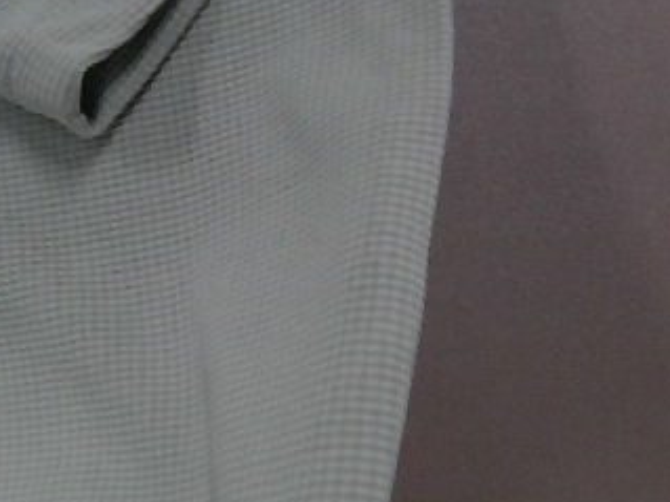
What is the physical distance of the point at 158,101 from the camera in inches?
8.32

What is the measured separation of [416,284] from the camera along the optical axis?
0.560ft

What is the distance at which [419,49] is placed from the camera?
201mm

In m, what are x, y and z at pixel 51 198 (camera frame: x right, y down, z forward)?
(-0.062, -0.012, 0.209)

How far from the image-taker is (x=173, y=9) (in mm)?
212

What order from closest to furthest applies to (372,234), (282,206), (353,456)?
1. (353,456)
2. (372,234)
3. (282,206)

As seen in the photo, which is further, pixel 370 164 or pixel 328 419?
pixel 370 164

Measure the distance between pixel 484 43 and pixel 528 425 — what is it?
82 mm

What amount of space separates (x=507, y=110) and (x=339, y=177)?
0.045m

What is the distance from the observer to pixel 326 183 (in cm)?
19.5

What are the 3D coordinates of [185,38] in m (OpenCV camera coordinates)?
(-0.033, -0.046, 0.213)

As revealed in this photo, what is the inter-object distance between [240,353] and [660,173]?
0.098 metres

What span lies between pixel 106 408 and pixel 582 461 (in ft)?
0.335

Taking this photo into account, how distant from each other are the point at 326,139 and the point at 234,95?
1.01 inches

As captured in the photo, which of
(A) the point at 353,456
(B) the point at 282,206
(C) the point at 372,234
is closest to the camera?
(A) the point at 353,456

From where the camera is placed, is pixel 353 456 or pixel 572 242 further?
pixel 572 242

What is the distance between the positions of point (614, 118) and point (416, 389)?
0.233 ft

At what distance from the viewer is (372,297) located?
0.556 ft

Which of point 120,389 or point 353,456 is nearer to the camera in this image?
point 353,456

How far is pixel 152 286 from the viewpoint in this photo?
207mm

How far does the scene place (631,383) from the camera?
0.213 metres

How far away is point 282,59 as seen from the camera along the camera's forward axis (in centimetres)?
21.1

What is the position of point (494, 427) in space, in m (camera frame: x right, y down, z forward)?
(0.034, 0.038, 0.212)
